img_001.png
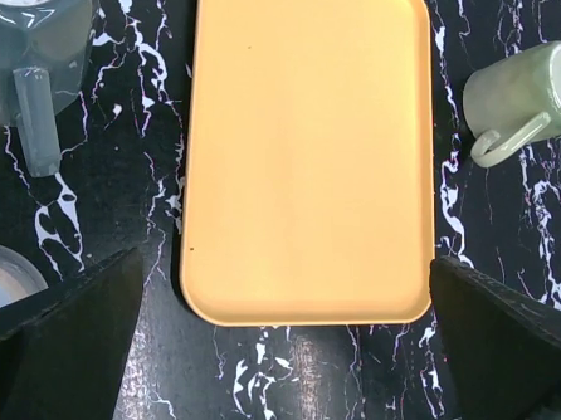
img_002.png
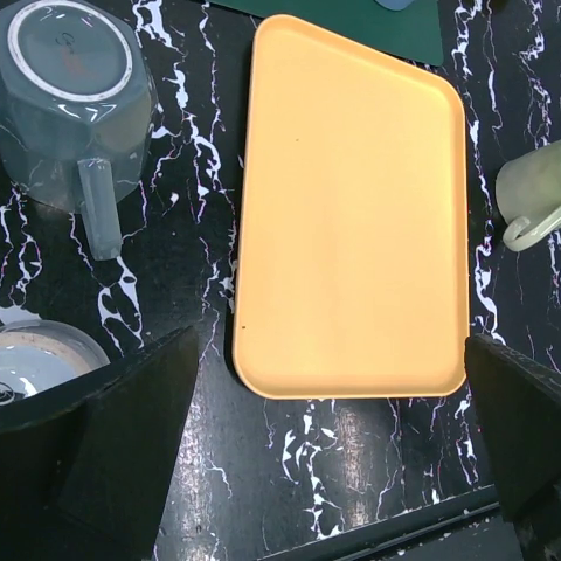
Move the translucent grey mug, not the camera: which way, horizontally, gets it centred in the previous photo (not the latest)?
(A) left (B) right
B
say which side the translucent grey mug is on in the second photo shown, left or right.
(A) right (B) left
B
